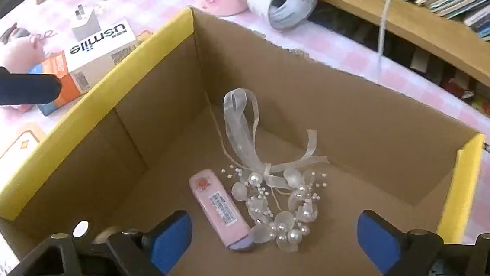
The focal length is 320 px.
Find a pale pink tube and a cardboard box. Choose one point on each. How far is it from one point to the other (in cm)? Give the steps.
Pale pink tube: pixel (221, 210), depth: about 25.3 cm
Cardboard box: pixel (145, 128), depth: about 25.6 cm
Difference in the image plane: about 9.2 cm
Depth difference = 25.6 - 25.3 = 0.3 cm
Total distance = sqrt(difference in the image plane^2 + depth difference^2) = sqrt(9.2^2 + 0.3^2) = 9.2 cm
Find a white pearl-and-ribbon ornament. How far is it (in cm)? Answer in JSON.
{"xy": [280, 197], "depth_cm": 26.3}
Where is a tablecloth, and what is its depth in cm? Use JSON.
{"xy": [46, 24], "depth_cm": 43.6}
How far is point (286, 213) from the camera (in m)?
0.251
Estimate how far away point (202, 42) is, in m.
0.261
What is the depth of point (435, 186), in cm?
23.4
